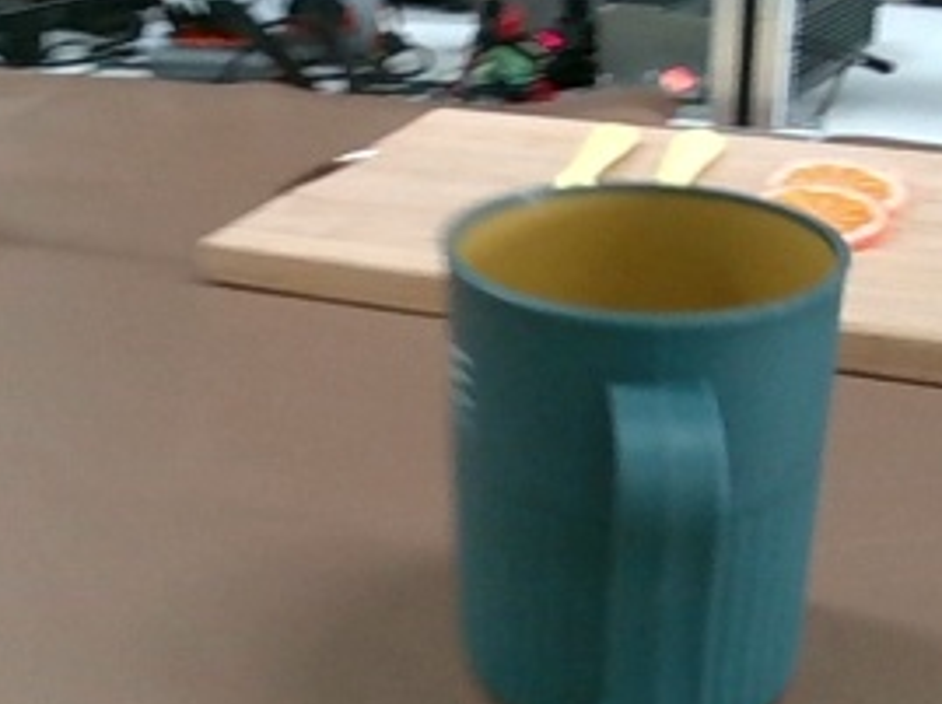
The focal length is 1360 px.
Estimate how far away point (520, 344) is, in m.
0.248
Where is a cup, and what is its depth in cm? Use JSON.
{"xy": [639, 327], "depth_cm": 24.0}
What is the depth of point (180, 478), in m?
0.381
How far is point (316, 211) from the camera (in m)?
0.555
